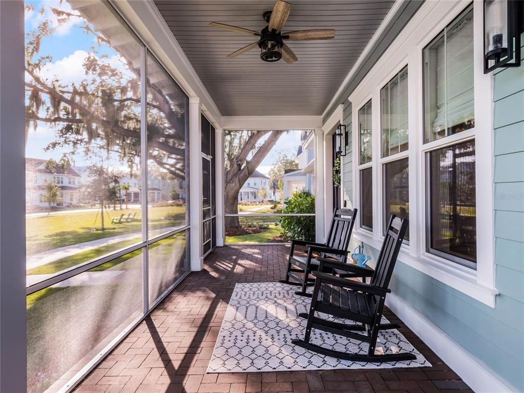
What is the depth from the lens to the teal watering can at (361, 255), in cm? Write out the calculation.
Edges: (363, 248), (352, 263)
Real size across the line of sight ≈ 21.0 cm
Size in the image = √((363 − 352)² + (263 − 248)²) = 19 px
Focal length ≈ 300 px
Distance from the camera = focal length × real size ÷ size in the image = 300 × 21.0 ÷ 19 = 331.6 cm
